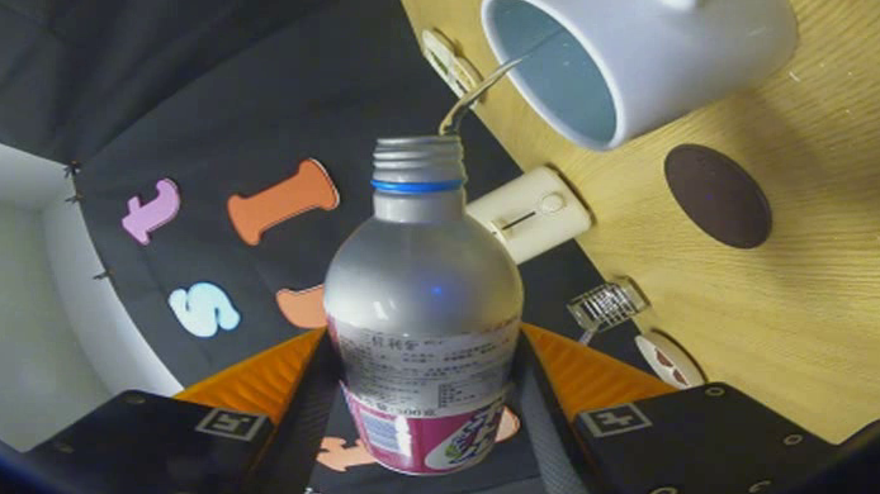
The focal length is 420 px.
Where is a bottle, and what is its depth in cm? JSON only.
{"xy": [426, 288], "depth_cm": 10.3}
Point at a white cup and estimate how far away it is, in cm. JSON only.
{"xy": [662, 13], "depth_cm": 8.3}
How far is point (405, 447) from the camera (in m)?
0.113
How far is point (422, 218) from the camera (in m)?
0.113
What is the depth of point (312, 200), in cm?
80.9
